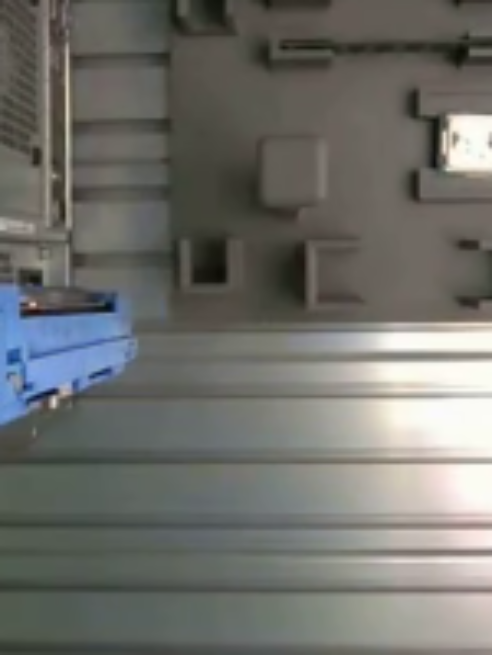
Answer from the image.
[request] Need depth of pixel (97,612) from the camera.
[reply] Roughly 0.513 m from the viewpoint.
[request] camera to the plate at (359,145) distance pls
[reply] The plate at (359,145) sits about 0.476 m away.
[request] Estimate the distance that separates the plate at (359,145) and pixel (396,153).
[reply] About 0.022 m, straight-line.
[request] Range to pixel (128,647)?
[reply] Close to 0.514 m.
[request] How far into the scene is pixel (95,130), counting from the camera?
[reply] Roughly 0.491 m from the viewpoint.
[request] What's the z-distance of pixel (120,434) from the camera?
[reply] Roughly 0.504 m.
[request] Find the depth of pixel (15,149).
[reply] Pixel (15,149) sits about 0.388 m away.
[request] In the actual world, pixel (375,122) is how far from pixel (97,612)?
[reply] I'd say 0.338 m.
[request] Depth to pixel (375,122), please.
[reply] Somewhere near 0.474 m.
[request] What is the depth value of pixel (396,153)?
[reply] That's 0.474 m.
